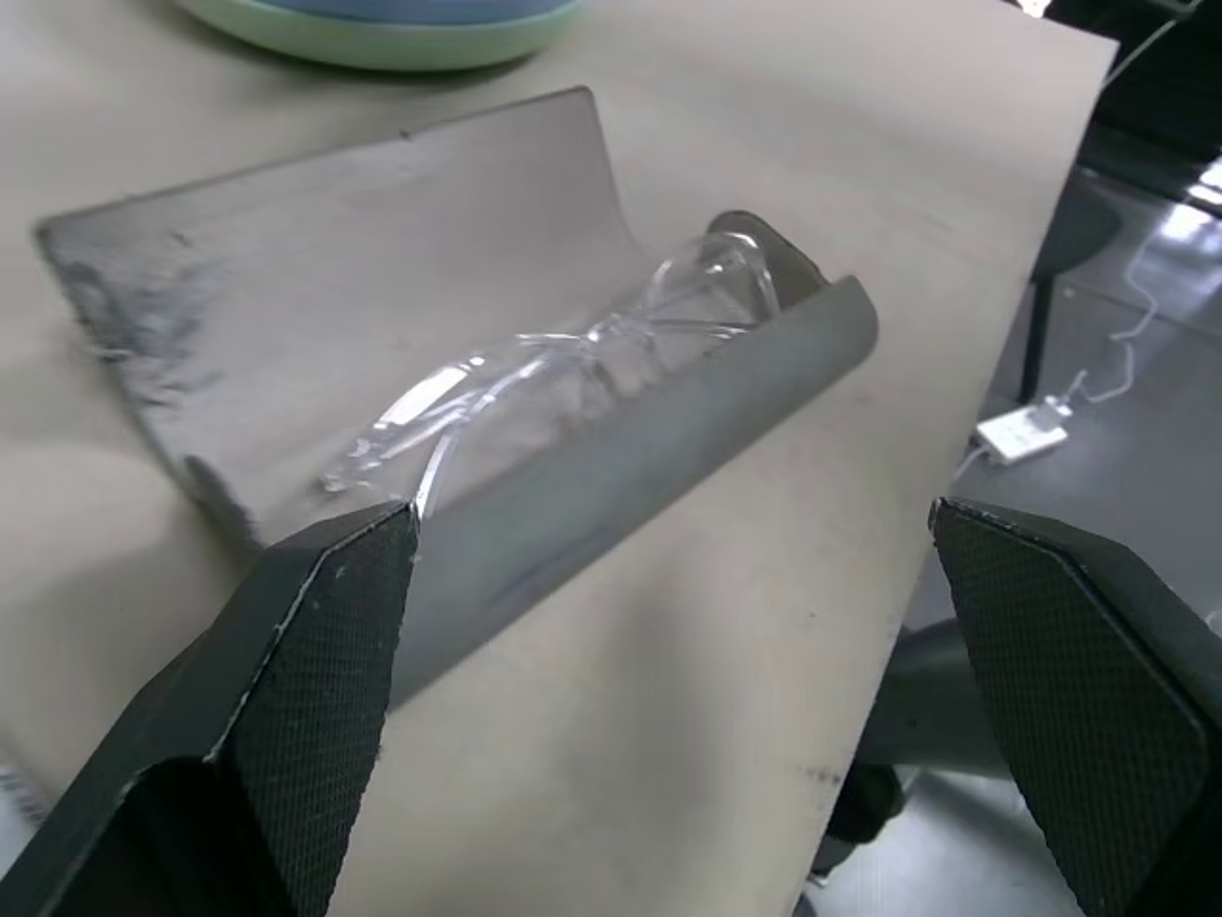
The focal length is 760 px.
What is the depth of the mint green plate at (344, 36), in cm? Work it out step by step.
Physical size ~ 12.1 cm
Edges: (231, 36), (554, 36)
Size in the image = 554 - 231 = 323 px
Distance = focal length * physical size / size in the image = 760 * 12.1 / 323 = 28.5 cm
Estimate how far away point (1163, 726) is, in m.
0.060
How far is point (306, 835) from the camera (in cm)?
6.5
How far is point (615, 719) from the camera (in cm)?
13.9
